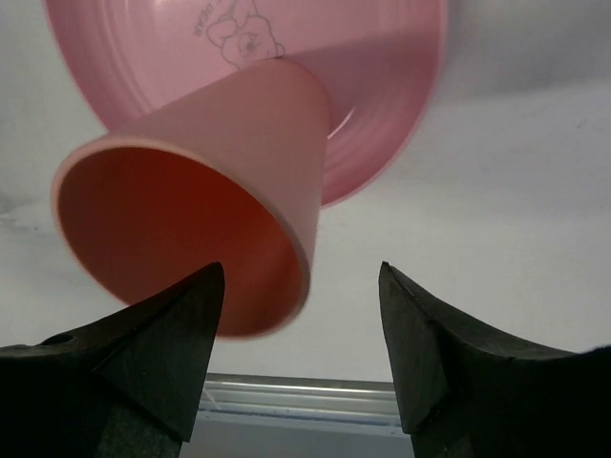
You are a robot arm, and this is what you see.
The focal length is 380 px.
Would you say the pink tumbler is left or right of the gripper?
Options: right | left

left

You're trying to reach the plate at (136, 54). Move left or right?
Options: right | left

left

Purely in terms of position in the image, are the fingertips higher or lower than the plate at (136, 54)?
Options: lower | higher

lower

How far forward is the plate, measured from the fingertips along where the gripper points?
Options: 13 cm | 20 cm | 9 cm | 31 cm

13 cm

